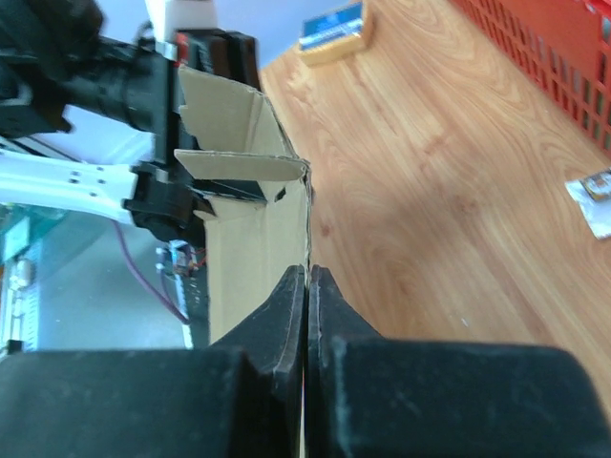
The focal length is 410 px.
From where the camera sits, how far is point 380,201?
49.8 cm

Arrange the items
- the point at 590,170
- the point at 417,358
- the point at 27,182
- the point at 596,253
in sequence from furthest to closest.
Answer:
the point at 27,182 > the point at 590,170 > the point at 596,253 > the point at 417,358

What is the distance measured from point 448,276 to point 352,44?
364mm

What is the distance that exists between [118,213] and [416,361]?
1.664ft

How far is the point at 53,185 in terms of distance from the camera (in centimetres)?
47.3

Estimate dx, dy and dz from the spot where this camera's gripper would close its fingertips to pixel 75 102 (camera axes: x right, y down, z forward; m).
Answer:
(-0.162, -0.109, 0.147)

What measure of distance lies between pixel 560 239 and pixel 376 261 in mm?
185

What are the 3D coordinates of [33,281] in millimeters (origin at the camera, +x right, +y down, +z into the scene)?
(-547, 107, 820)

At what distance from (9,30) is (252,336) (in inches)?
10.45

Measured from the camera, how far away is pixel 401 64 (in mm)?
555

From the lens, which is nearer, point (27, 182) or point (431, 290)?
point (431, 290)

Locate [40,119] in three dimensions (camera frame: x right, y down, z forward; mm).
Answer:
(-195, -80, 298)

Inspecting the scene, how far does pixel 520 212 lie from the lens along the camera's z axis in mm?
414

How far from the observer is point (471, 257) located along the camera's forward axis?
1.388 ft

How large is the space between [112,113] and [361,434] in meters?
0.307

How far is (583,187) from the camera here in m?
0.388

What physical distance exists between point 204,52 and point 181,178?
0.285ft

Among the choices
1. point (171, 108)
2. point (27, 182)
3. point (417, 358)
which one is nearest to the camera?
point (417, 358)

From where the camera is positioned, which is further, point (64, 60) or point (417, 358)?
point (64, 60)

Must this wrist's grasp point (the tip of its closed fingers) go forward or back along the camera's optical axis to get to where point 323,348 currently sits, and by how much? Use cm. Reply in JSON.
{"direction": "back", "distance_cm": 7.6}

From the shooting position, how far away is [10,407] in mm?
31

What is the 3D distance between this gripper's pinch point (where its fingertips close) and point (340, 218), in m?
0.373

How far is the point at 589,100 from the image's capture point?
33.9cm

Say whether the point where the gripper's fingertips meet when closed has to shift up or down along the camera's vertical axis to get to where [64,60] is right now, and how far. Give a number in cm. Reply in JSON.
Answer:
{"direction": "up", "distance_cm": 12.5}

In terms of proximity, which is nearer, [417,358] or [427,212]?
[417,358]

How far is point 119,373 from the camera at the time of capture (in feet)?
0.108

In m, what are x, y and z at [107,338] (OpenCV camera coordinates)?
(-0.315, 0.174, 0.651)
